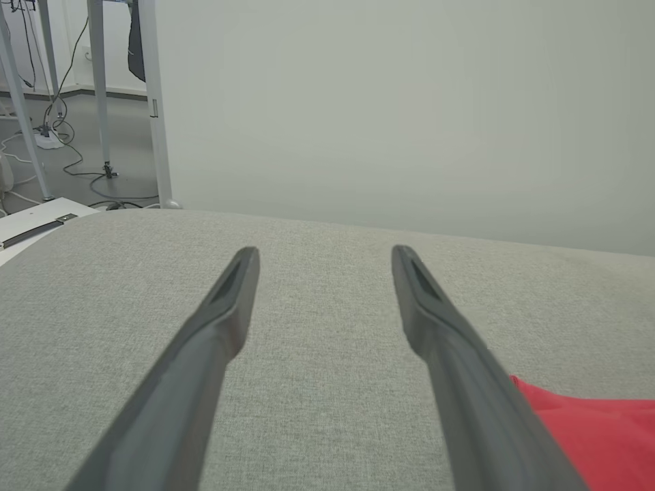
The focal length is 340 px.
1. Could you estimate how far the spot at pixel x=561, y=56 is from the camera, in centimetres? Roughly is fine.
50 cm
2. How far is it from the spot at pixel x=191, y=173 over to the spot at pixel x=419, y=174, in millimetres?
410 mm
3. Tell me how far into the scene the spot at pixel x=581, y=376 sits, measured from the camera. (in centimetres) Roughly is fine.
28 cm
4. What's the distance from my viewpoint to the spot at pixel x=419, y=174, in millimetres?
596 mm
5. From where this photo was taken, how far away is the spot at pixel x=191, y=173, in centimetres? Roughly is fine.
59 cm
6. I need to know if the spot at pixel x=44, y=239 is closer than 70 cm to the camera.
Yes
